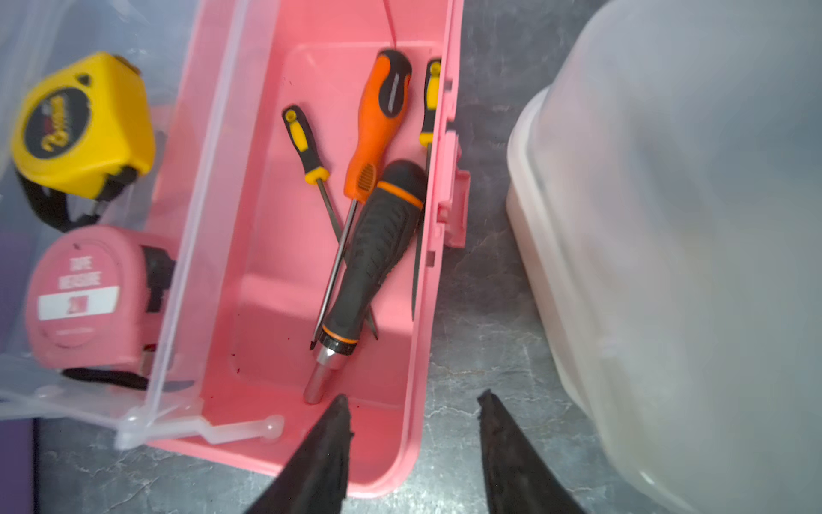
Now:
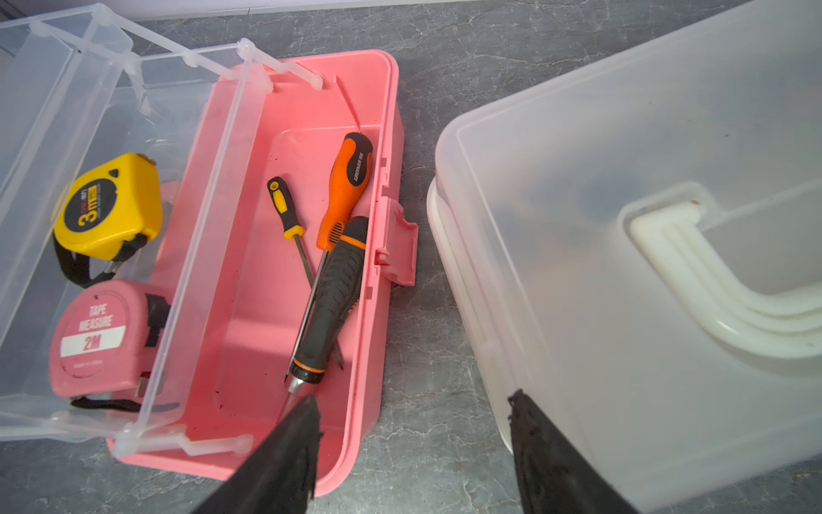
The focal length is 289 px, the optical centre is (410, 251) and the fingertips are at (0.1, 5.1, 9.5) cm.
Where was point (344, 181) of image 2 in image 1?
[377, 113]
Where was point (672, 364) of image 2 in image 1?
out of view
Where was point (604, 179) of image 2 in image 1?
out of view
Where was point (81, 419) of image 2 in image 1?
[74, 393]
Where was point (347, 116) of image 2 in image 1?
[382, 27]
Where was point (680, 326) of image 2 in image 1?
out of view
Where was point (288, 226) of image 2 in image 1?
[309, 167]
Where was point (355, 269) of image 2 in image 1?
[398, 225]
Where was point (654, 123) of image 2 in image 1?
out of view
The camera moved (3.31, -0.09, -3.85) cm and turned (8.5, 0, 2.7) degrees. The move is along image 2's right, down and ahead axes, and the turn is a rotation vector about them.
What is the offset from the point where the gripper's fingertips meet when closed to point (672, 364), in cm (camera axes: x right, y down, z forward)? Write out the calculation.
In image 1: out of view, so can't triangulate
Depth by eye ≈ 8.5 cm
Right of the camera ≈ 7.7 cm
Down from the camera ≈ 3.1 cm
Offset = (right, down, depth) - fingertips = (7.7, 3.1, 8.5) - (0.1, 5.1, 9.5) = (7.6, -2.0, -1.0) cm
Would closing now pinch that exact spot? no
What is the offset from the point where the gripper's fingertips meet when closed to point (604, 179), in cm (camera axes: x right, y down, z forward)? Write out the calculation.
In image 1: out of view, so can't triangulate
Depth by eye ≈ 11.1 cm
Right of the camera ≈ 7.4 cm
Down from the camera ≈ -2.6 cm
Offset = (right, down, depth) - fingertips = (7.4, -2.6, 11.1) - (0.1, 5.1, 9.5) = (7.3, -7.7, 1.6) cm
Would closing now pinch that exact spot? no
